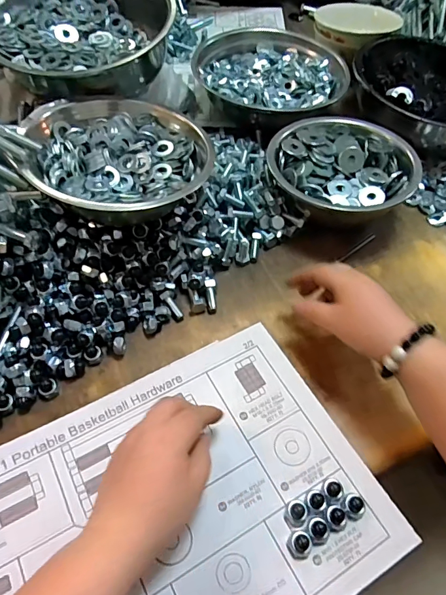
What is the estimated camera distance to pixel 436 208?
0.55 meters

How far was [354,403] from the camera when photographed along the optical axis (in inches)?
15.48

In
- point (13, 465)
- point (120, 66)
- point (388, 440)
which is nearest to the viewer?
point (13, 465)

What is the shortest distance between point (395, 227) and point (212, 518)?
398 mm

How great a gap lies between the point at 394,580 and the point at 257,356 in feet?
3.19

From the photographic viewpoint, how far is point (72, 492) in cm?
32.8

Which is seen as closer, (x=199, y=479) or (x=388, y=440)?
(x=199, y=479)

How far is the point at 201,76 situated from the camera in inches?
23.80

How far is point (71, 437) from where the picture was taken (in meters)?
0.35

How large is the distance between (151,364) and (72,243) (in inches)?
5.45

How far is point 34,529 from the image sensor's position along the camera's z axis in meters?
0.31

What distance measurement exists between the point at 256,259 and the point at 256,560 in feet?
0.96

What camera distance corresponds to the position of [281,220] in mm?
487

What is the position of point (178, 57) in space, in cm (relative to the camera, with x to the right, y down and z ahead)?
(-7.6, -40.9, 71.2)

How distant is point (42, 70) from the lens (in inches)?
18.34

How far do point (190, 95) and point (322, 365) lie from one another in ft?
1.47

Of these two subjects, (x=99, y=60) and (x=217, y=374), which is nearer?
(x=217, y=374)

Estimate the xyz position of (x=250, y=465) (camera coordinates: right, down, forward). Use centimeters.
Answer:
(2.3, 14.0, 34.8)

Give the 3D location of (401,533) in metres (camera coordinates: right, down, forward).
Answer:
(0.137, 0.181, 0.322)

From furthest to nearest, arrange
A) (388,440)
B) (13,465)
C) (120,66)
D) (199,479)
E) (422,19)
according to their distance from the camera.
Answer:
(422,19) > (120,66) > (388,440) > (13,465) > (199,479)

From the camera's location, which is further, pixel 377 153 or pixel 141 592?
pixel 377 153

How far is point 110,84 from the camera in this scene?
491mm

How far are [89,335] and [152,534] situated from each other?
194mm
